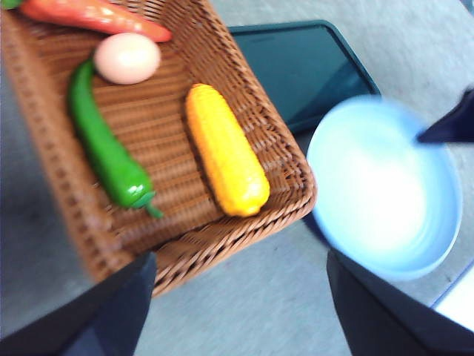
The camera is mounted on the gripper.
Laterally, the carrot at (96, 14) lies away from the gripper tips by five inches left.
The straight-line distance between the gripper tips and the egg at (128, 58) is ten inches.
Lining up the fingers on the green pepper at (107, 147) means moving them four inches left and zero inches up.
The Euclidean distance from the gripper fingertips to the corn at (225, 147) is seven inches.
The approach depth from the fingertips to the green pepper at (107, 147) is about six inches.
